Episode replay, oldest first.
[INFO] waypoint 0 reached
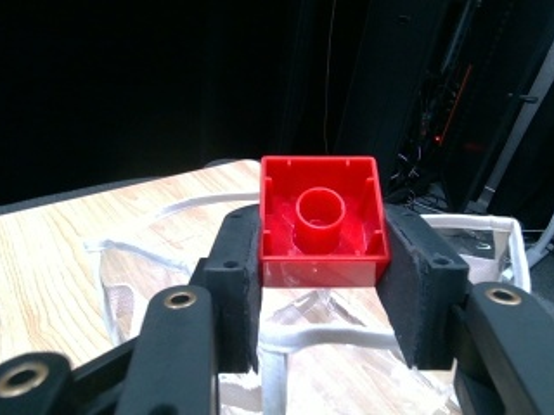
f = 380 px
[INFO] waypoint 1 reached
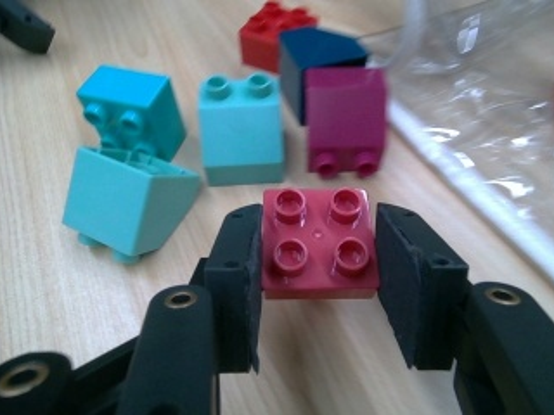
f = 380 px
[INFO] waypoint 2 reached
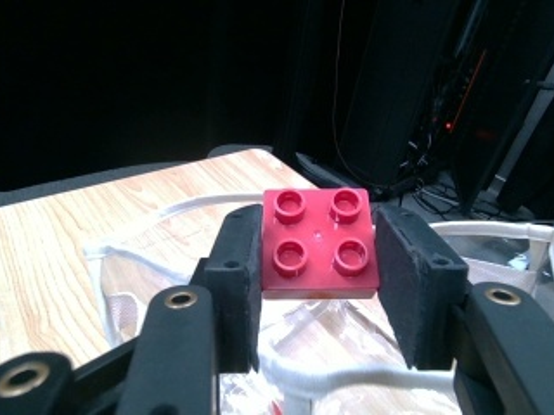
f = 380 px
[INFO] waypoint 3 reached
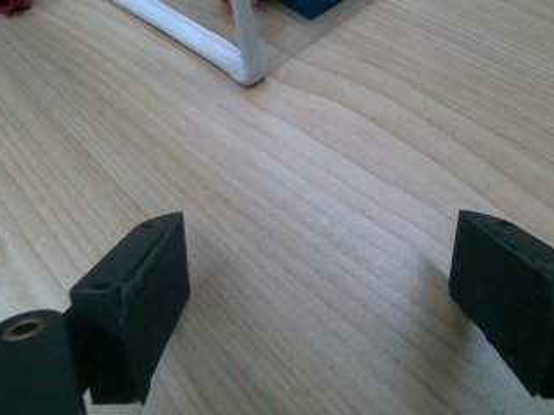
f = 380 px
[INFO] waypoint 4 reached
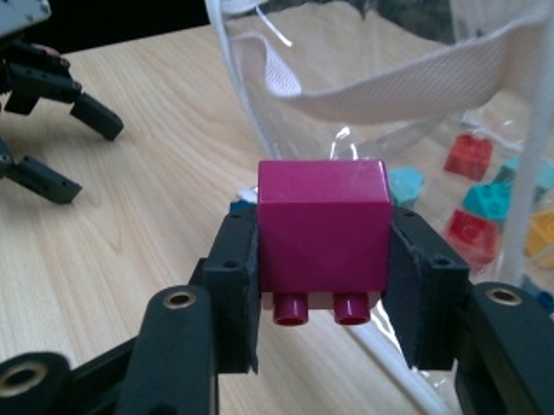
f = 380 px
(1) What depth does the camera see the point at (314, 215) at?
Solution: 8 centimetres.
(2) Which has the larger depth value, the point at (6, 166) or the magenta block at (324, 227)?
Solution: The point at (6, 166).
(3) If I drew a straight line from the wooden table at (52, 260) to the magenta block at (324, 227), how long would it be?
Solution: 23 centimetres.
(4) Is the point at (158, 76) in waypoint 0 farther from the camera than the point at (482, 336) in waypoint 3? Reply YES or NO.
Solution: YES.
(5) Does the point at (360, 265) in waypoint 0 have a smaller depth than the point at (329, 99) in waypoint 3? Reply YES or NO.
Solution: YES.
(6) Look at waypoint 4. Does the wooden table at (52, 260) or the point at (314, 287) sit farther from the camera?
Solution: The wooden table at (52, 260).
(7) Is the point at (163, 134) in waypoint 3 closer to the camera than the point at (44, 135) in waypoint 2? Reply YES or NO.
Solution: YES.
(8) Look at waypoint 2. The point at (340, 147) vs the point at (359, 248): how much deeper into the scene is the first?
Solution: 171 centimetres.
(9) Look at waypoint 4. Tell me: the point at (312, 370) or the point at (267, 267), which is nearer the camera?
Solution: The point at (267, 267).
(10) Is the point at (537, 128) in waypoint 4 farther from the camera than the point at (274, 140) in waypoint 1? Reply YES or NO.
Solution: NO.
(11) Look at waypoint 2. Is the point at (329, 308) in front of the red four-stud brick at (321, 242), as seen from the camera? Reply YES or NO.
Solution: NO.
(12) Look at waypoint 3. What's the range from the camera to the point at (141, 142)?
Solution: 13 centimetres.
